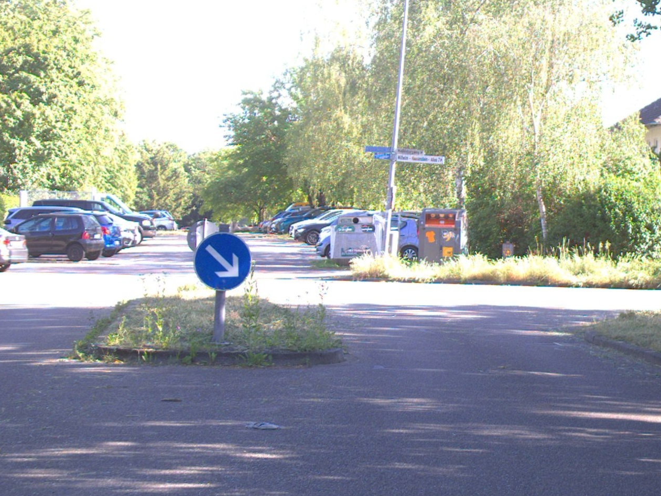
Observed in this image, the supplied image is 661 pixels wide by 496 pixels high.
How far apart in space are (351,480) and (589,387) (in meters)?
6.92

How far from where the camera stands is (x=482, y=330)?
25.1 m

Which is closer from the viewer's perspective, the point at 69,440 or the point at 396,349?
the point at 69,440

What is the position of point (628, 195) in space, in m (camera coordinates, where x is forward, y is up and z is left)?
(50.19, 1.48, -8.38)

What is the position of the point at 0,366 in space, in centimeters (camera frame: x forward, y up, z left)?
(1776, -115, 324)

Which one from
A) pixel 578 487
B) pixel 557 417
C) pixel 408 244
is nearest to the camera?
pixel 578 487

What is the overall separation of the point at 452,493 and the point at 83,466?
232 cm

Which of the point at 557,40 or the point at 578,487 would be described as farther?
the point at 557,40

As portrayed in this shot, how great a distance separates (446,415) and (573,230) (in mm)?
38192

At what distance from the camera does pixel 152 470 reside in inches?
419

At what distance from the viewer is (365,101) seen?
75.9 metres

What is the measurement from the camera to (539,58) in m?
50.2

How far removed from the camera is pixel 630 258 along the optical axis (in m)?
51.6

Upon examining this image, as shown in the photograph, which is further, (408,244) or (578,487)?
(408,244)

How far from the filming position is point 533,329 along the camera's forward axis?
25864 mm

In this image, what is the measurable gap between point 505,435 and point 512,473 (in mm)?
1855

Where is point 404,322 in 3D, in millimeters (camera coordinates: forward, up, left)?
(26369, -1080, -1091)

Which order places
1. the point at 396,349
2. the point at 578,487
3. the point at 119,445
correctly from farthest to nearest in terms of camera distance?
the point at 396,349 → the point at 119,445 → the point at 578,487

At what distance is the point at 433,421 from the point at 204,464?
9.31 feet

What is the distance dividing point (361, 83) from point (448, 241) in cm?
2578

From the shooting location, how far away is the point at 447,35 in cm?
5478

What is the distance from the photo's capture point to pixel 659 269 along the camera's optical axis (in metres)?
45.6

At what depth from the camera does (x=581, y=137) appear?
51100 millimetres
